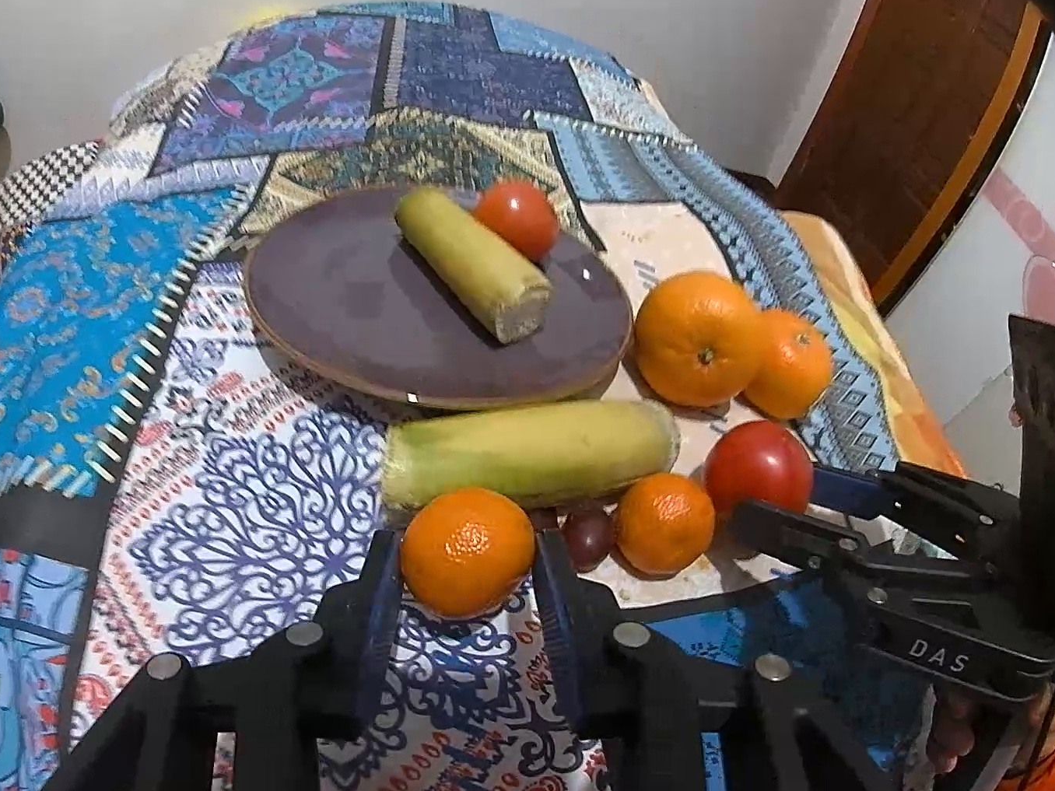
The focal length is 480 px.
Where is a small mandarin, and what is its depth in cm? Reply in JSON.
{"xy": [466, 554], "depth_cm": 10.7}
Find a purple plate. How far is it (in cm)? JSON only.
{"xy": [345, 309], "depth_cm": 21.4}
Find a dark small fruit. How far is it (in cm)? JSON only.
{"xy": [587, 535], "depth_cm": 15.6}
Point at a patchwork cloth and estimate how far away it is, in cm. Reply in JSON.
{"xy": [79, 355], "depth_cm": 17.7}
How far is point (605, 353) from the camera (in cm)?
20.4
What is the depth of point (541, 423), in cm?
16.0
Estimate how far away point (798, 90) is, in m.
1.335
